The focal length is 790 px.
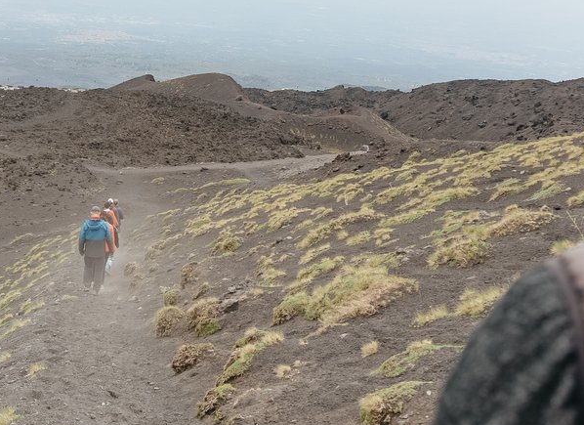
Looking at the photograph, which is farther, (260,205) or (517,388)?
(260,205)

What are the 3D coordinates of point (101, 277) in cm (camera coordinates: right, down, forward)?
(-357, 123, 1454)

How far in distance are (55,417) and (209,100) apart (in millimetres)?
51490

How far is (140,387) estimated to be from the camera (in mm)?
9451

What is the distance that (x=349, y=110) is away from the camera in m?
57.4

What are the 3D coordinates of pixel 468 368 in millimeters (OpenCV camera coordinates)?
(274, 248, 1315)

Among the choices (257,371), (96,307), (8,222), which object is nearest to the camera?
(257,371)

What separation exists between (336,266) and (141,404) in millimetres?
4611

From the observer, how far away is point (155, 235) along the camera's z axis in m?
21.2

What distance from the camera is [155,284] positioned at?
49.4 ft

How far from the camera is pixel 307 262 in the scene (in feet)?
43.7

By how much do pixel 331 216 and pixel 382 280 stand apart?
22.6ft

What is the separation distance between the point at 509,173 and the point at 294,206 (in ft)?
16.4

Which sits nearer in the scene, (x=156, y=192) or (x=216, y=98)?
(x=156, y=192)

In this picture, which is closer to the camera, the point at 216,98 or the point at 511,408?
the point at 511,408

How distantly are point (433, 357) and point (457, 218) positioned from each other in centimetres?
656

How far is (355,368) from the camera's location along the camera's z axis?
28.0 ft

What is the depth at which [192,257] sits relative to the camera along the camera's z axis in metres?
16.7

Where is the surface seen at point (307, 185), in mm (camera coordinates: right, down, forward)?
(415, -844, 24869)

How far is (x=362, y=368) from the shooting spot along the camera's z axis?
849 cm

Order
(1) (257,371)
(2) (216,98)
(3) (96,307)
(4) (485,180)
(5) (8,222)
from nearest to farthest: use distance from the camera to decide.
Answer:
(1) (257,371), (3) (96,307), (4) (485,180), (5) (8,222), (2) (216,98)

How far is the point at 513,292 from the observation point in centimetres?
131

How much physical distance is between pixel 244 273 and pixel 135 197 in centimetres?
1652
